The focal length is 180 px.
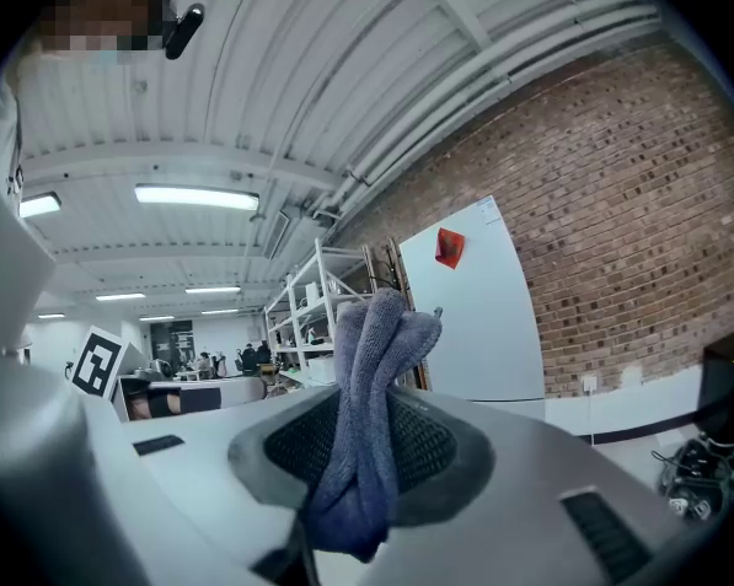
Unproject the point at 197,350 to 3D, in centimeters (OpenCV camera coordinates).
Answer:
(-440.9, 149.2, 371.7)

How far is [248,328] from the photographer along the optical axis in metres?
4.715

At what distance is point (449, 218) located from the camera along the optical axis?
0.775 m

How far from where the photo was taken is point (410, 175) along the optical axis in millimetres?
1620

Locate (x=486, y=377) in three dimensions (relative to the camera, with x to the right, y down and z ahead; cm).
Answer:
(50.2, 35.5, 66.7)

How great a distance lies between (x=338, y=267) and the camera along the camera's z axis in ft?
6.970

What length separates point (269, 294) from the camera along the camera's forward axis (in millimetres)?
4401

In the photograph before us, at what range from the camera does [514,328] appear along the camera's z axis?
0.599m

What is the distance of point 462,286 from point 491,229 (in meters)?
0.267

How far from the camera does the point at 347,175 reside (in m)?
2.015

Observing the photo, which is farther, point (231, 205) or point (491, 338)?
point (231, 205)

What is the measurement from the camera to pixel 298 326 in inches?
88.84

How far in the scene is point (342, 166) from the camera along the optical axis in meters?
1.876

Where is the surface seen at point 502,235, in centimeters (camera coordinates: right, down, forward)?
(52.8, -22.7, 62.3)

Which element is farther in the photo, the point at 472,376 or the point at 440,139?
the point at 440,139

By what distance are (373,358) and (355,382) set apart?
1.6 cm

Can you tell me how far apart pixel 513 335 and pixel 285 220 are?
245.7 cm

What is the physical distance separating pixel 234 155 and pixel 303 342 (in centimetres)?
214.5

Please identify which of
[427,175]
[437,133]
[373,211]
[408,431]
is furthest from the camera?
[373,211]

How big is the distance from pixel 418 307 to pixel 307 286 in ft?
4.562

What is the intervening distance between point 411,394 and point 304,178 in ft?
6.967

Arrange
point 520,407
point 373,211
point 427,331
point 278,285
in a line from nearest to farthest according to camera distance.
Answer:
point 427,331 → point 520,407 → point 373,211 → point 278,285

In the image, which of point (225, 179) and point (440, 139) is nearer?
point (440, 139)
